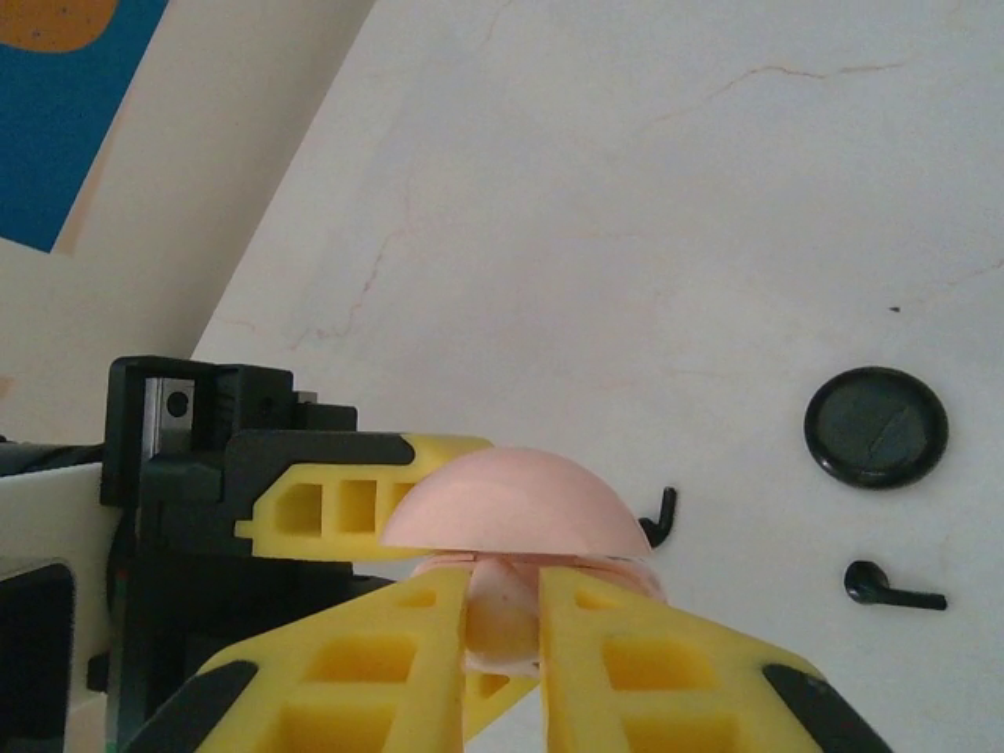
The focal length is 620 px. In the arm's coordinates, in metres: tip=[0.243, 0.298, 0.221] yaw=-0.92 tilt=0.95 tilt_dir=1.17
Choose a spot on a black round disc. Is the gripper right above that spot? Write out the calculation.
Black round disc: pixel (877, 429)
Spot straight below the gripper: (507, 596)
Gap right in the picture ≈ 0.043 m
Gap up in the picture ≈ 0.059 m
Picture right, in the arm's axes = (cos(yaw), sin(yaw)) = (cos(-0.92), sin(-0.92)) = (0.606, -0.796)
Picture up, in the arm's axes = (-sin(yaw), cos(yaw)) = (0.796, 0.606)
Move = gap right × picture right + gap up × picture up = 0.043 × (0.606, -0.796) + 0.059 × (0.796, 0.606) = (0.073, 0.002) m
Goal = tip + move = (0.243, 0.298) + (0.073, 0.002) = (0.316, 0.300) m
Distance to move = √(0.073² + 0.002²) = 0.073 m
Lined up (within 0.02 m)? 0.073 ≥ 0.02, so no
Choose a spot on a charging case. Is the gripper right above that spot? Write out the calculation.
Charging case: pixel (518, 499)
Spot straight below the gripper: (507, 596)
Gap right in the picture ≈ 0.002 m
Gap up in the picture ≈ 0.015 m
Picture right, in the arm's axes = (cos(yaw), sin(yaw)) = (cos(-0.92), sin(-0.92)) = (0.606, -0.796)
Picture up, in the arm's axes = (-sin(yaw), cos(yaw)) = (0.796, 0.606)
Move = gap right × picture right + gap up × picture up = 0.002 × (0.606, -0.796) + 0.015 × (0.796, 0.606) = (0.013, 0.007) m
Goal = tip + move = (0.243, 0.298) + (0.013, 0.007) = (0.256, 0.305) m
Distance to move = √(0.013² + 0.007²) = 0.015 m
Lined up (within 0.02 m)? 0.015 < 0.02, so yes
